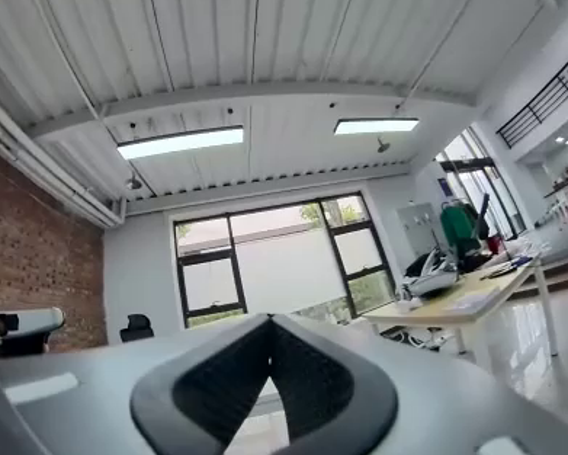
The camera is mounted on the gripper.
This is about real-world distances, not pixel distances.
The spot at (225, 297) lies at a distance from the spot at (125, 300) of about 151.8 cm.
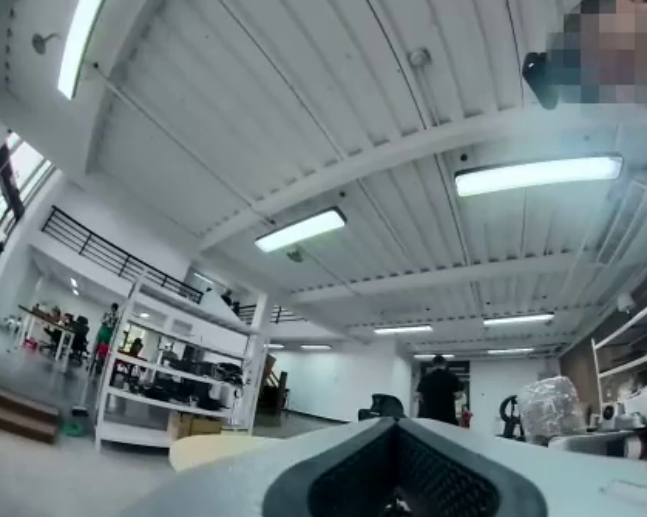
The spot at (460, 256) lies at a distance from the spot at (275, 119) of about 248.1 cm.
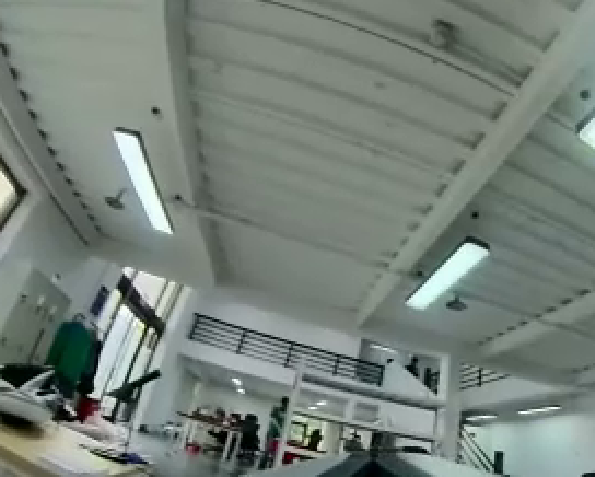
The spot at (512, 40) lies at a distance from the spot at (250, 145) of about 180.4 cm.
